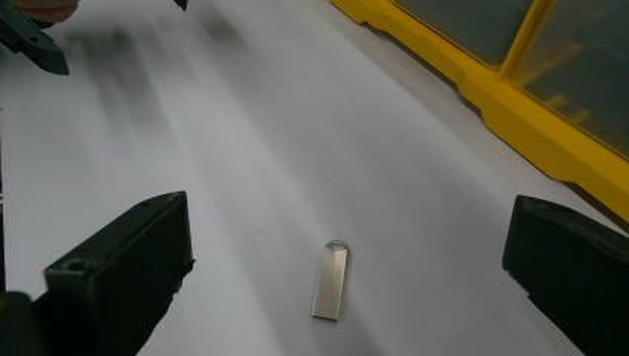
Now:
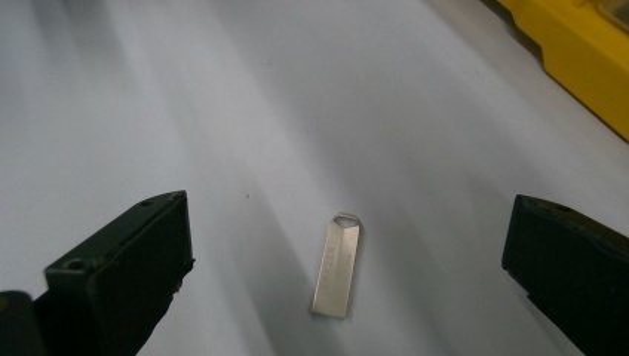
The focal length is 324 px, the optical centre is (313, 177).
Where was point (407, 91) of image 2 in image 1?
[381, 146]
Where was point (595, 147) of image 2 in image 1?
[526, 182]
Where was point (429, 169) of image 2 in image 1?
[400, 204]
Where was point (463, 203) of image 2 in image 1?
[427, 229]
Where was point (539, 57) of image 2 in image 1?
[480, 116]
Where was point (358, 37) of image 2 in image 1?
[342, 107]
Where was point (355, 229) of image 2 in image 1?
[343, 252]
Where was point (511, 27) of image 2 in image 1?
[459, 94]
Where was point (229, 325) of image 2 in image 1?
[248, 330]
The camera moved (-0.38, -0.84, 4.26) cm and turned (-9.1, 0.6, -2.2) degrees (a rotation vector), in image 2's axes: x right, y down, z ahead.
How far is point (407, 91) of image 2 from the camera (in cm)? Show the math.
Match in image 1: (381, 146)
Lens distortion: small
With the camera's turn undone = (381, 146) rotated by (9.1, -0.6, 2.2) degrees = (381, 96)
Shift in x = 381 - 407 = -26 px
Pixels from centre = 381 - 313 = 68 px
Depth = (focal length × move right - pixels from centre × move ahead) / shift = (324 × (-0.38) - 68 × 4.26) / (-26) = (-123.12 - 289.68) / (-26) = -412.8 / (-26) = 15.9 cm
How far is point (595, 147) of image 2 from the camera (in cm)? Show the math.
Match in image 1: (526, 182)
Lens distortion: small
With the camera's turn undone = (526, 182) rotated by (9.1, -0.6, 2.2) degrees = (524, 139)
Shift in x = 524 - 595 = -71 px
Pixels from centre = 524 - 313 = 211 px
Depth = (focal length × move right - pixels from centre × move ahead) / shift = (324 × (-0.38) - 211 × 4.26) / (-71) = (-123.12 - 898.86) / (-71) = -1021.98 / (-71) = 14.4 cm
